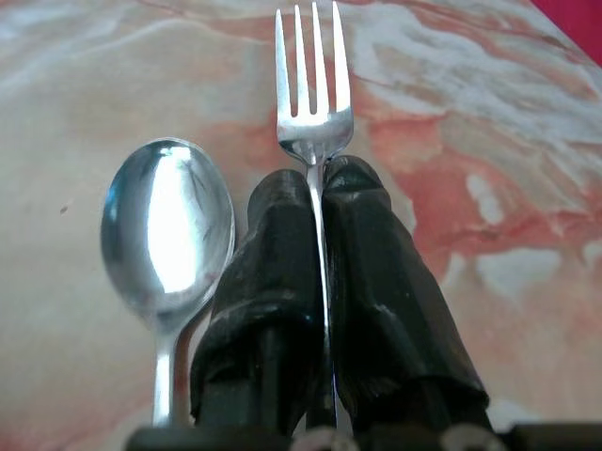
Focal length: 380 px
I'd like to know the distance between the spot at pixel (385, 35) and the fork at (316, 134). In m, please. Answer in JSON.
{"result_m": 0.12}
I'd like to know the distance between the spot at pixel (69, 259) and the spot at pixel (361, 163). In m, please. Answer in JSON.
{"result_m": 0.09}
I'd like to know the distance between the spot at pixel (35, 148) and the spot at pixel (594, 242). In m, please. Answer in JSON.
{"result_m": 0.22}
I'd like to know the distance between the spot at pixel (532, 241) and the spot at pixel (468, 92). In m, please. Answer in JSON.
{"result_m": 0.09}
For this image, determine the depth of the spot at pixel (385, 35). In m, please. Answer in JSON.
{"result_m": 0.21}
